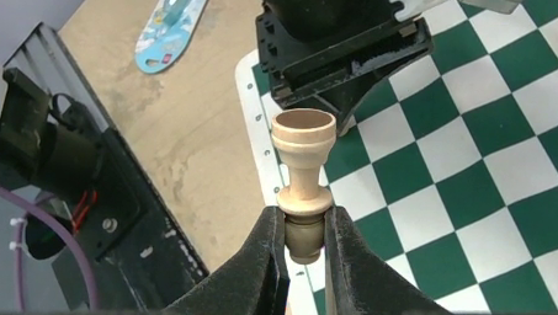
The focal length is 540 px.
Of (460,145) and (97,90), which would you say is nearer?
(460,145)

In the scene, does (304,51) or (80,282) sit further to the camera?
(80,282)

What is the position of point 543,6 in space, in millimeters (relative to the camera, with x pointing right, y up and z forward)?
(188, 107, 368)

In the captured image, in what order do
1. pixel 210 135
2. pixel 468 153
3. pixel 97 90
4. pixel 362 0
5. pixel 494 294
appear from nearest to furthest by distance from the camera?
1. pixel 362 0
2. pixel 494 294
3. pixel 468 153
4. pixel 210 135
5. pixel 97 90

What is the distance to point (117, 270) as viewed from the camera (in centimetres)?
49.4

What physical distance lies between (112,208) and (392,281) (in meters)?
0.465

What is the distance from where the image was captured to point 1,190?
49.2 centimetres

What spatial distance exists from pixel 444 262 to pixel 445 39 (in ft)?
0.558

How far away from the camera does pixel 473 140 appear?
0.359 metres

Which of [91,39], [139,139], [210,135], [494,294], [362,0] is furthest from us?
[91,39]

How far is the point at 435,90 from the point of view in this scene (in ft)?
1.277

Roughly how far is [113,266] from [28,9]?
1.346 ft

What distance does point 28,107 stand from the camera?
0.471 metres

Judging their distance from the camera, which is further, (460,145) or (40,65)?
(40,65)

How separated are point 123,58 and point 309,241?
1.828 ft

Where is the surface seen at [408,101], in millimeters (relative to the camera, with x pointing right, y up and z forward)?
(98, 42, 399)

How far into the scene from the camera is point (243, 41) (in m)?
0.523

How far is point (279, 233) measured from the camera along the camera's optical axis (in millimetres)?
121

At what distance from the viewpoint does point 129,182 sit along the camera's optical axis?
522mm

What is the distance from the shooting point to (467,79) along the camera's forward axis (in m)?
0.378

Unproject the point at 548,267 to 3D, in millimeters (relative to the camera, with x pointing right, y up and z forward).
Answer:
(160, -65, 306)

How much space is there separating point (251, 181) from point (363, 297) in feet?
1.223
